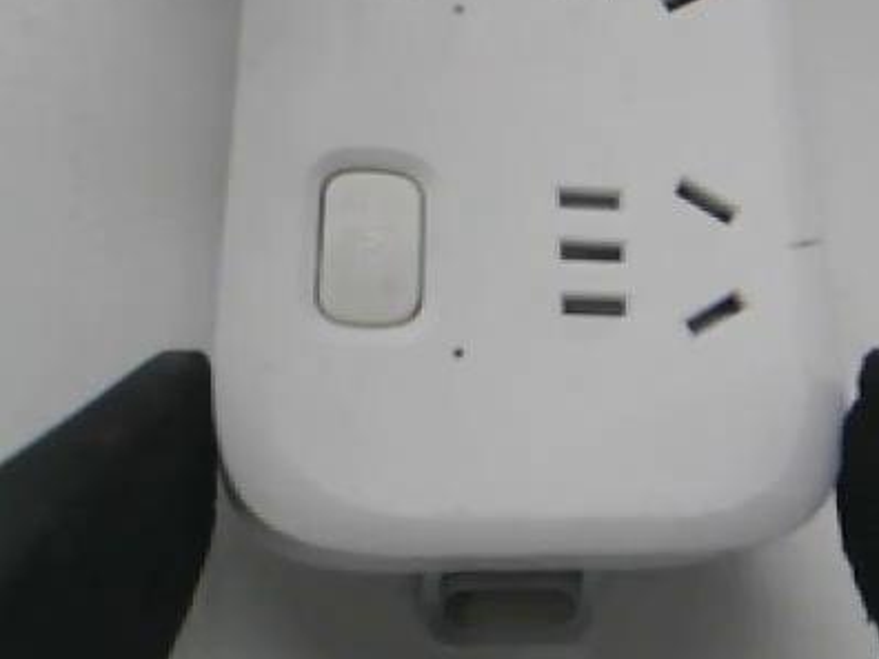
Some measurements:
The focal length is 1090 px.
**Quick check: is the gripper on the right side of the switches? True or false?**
true

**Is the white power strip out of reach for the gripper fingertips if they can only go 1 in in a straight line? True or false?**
true

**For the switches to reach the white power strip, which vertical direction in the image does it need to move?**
up

